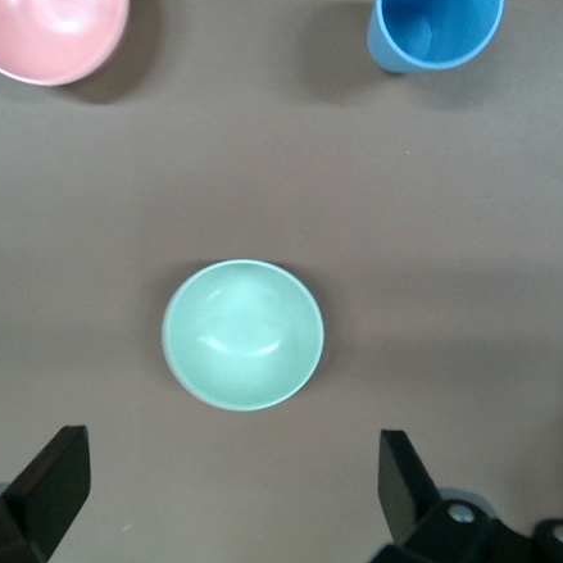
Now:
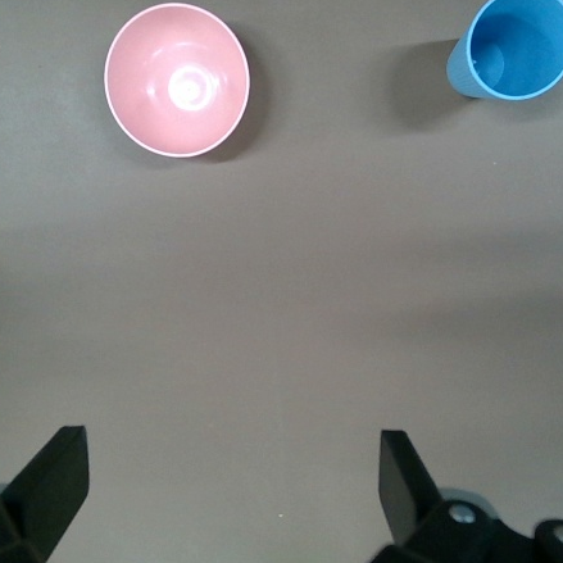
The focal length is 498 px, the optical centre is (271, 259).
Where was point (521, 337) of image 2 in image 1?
[415, 354]
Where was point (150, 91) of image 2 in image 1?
[12, 2]
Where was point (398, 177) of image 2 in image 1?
[298, 152]
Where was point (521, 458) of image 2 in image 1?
hidden
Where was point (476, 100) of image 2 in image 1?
[395, 76]
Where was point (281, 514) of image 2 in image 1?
[125, 528]
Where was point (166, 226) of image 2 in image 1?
[19, 172]
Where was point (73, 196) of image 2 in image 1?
out of view
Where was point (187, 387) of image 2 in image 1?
[28, 369]
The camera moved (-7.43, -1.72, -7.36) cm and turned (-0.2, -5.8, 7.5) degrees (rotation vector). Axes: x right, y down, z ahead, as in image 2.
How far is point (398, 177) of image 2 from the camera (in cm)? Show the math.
Match in image 1: (298, 152)
Lens distortion: small
Without the rotation = (298, 152) rotated by (0.2, 5.8, -7.5) degrees = (334, 143)
Parallax in x = 334 - 398 = -64 px
Pixels from centre = 334 - 271 = 63 px
Depth = (focal length × move right - pixels from centre × move ahead) / parallax = (498 × (-7.43) - 63 × (-7.36)) / (-64) = (-3700.14 - (-463.68)) / (-64) = -3236.46 / (-64) = 50.6 cm
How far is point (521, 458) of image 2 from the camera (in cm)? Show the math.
Match in image 1: hidden, so can't triangulate
Depth by eye ≈ 56.2 cm
